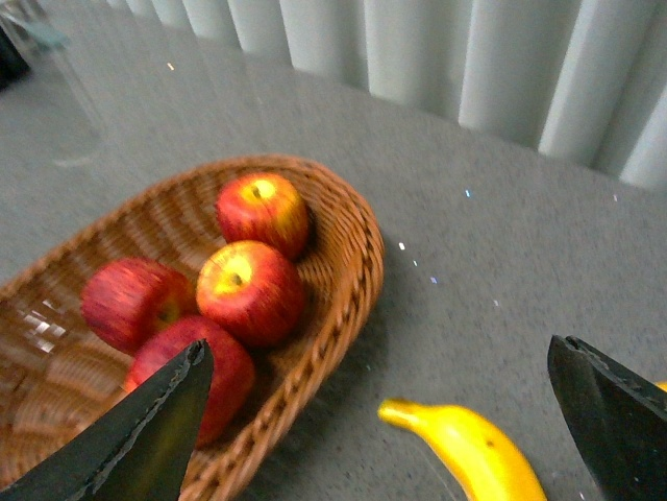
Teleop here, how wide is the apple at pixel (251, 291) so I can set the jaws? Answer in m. About 0.073 m
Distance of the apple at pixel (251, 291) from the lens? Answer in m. About 0.258 m
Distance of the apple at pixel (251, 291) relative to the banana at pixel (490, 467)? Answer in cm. About 16.4 cm
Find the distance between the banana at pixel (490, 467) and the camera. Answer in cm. About 21.2 cm
